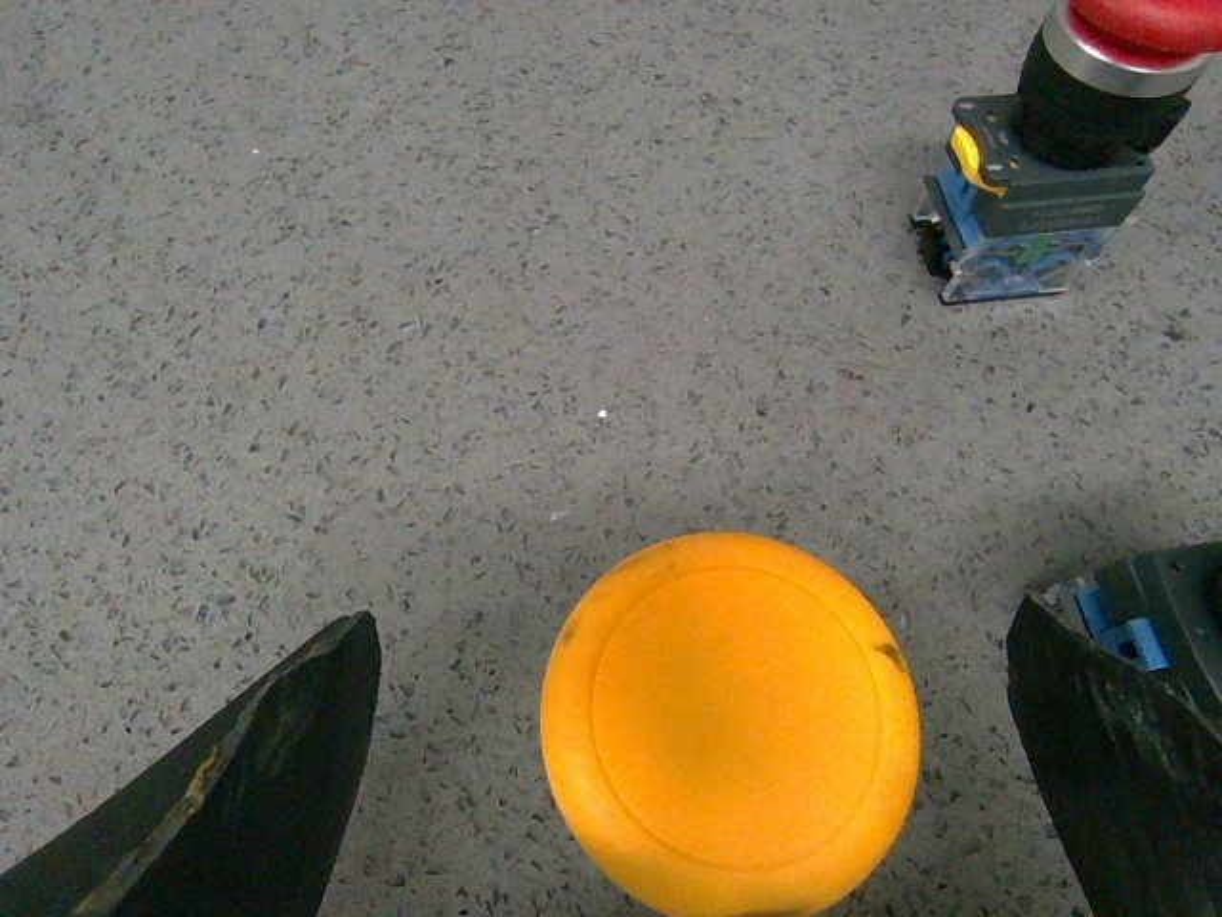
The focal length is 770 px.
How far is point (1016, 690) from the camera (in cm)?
9.7
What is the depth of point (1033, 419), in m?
0.176
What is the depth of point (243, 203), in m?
0.204
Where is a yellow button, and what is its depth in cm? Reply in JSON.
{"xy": [732, 744], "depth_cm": 7.4}
